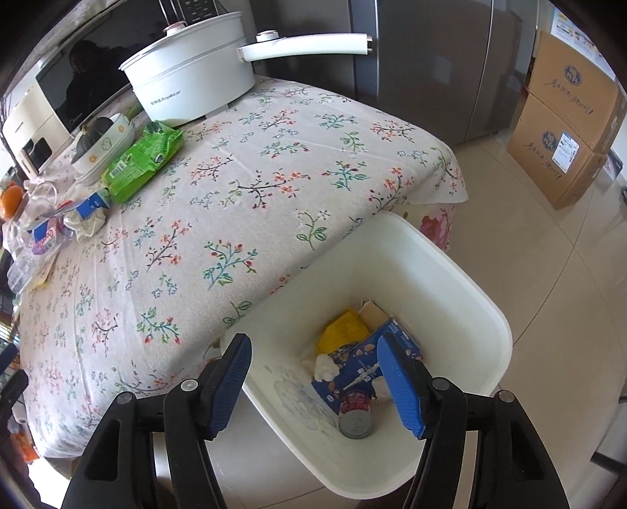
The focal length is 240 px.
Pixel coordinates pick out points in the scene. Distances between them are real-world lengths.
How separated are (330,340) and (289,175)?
0.29 meters

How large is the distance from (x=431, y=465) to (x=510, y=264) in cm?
63.5

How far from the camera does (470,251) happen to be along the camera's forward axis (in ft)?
1.61

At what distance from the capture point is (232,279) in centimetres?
17.1

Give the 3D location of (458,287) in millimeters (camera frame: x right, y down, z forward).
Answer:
(143, 12, 210)

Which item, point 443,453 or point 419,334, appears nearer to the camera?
point 443,453

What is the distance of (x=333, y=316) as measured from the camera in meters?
0.42

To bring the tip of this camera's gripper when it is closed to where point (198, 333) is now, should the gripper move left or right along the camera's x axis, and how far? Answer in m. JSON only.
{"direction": "left", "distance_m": 0.087}

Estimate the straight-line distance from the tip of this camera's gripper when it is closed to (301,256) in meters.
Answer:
0.07

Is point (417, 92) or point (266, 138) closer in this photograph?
point (266, 138)

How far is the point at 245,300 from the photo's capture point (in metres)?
0.17

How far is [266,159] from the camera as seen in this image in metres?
0.23

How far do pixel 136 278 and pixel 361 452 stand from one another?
0.32 meters

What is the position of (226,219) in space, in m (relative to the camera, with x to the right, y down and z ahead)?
(-0.079, -0.050, 0.201)

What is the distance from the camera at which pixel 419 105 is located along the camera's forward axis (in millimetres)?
403

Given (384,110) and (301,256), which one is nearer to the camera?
(301,256)

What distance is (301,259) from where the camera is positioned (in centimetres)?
17.7

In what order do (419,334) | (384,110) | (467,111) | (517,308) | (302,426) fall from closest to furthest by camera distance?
(302,426) < (419,334) < (384,110) < (517,308) < (467,111)

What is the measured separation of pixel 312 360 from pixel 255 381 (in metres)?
0.24

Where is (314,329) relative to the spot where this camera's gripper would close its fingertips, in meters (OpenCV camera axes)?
(-0.002, 0.059, 0.286)

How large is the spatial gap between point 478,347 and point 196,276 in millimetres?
286

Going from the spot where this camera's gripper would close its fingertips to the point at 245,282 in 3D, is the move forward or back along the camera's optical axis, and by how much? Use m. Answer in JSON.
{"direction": "forward", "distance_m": 0.040}

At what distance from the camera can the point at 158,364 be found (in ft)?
0.50

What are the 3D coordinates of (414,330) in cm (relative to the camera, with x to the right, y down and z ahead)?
(15.6, 8.6, 34.9)

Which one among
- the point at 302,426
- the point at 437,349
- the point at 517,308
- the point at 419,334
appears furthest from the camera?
the point at 517,308

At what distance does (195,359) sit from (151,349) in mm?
40

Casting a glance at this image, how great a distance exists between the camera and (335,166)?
0.21m
